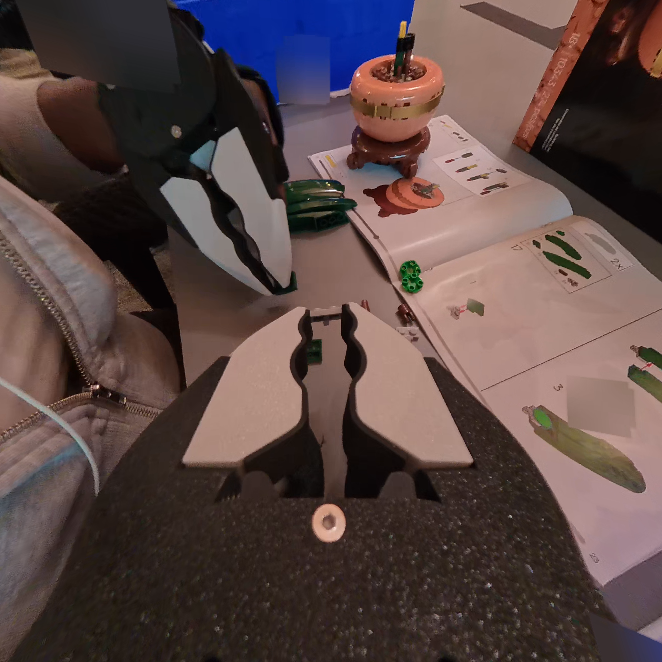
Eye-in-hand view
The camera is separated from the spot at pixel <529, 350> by 0.187 meters.
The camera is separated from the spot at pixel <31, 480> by 0.132 meters.
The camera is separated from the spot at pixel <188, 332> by 0.213 meters.
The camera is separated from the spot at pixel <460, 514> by 0.051 meters.
